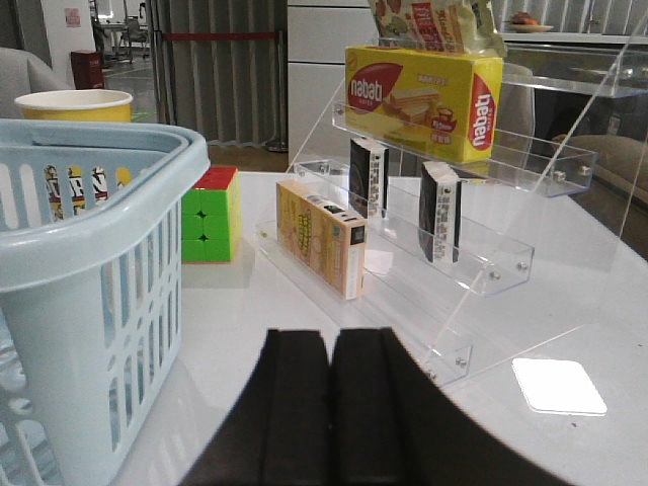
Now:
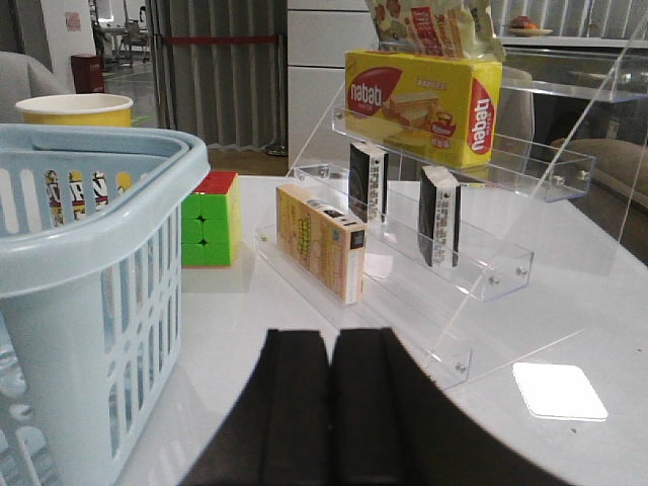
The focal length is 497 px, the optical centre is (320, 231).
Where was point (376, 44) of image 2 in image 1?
[376, 39]
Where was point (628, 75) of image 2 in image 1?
[629, 70]
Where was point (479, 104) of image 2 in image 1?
[480, 100]
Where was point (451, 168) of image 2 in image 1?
[451, 164]
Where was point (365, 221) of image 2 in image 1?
[365, 216]
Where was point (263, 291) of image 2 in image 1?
[263, 286]
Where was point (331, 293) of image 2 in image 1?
[331, 288]
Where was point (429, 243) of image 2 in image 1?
[430, 238]
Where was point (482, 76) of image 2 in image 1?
[483, 71]
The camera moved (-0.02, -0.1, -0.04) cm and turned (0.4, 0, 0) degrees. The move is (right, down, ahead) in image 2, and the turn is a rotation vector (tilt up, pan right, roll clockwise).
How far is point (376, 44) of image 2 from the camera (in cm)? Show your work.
Same point in image 1: (376, 39)
Lens distortion: small
With the camera's turn undone = (376, 39) rotated by (-0.4, 0, 0) degrees = (376, 43)
Disparity in y = 43 - 44 = -1 px, too small to triangulate
Depth: about 60.0 cm
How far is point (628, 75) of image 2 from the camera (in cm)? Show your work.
Same point in image 1: (629, 70)
Lens distortion: small
With the camera's turn undone = (629, 70) rotated by (-0.4, 0, 0) degrees = (628, 74)
Disparity in y = 74 - 75 = -1 px, too small to triangulate
Depth: about 37.2 cm
